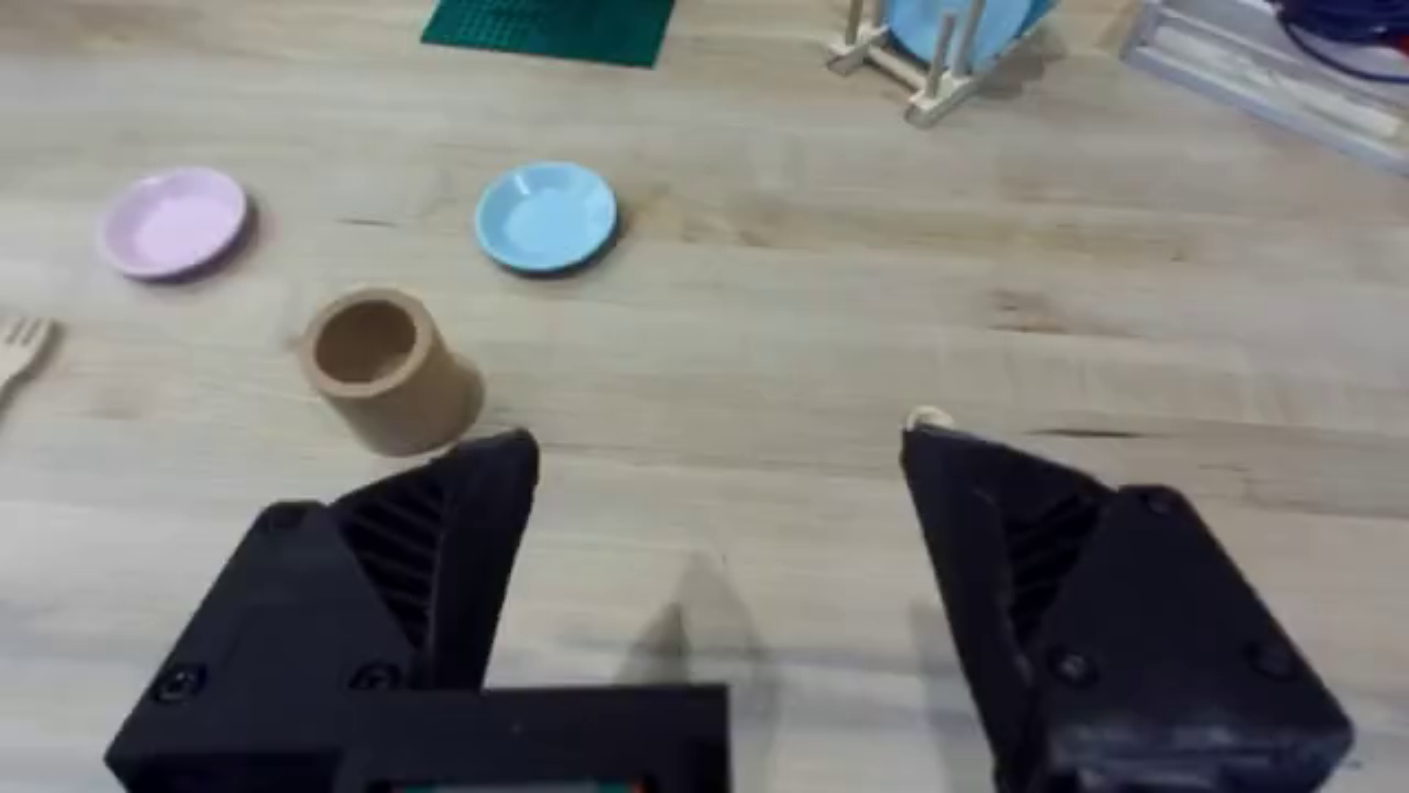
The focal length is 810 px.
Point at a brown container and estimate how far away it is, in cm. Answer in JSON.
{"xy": [408, 406], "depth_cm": 35.7}
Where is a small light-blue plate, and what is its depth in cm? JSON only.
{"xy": [544, 212], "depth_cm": 45.9}
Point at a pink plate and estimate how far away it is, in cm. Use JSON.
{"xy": [172, 221], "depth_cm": 45.6}
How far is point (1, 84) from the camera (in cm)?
52.2
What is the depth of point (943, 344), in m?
0.418
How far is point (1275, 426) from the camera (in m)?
0.394
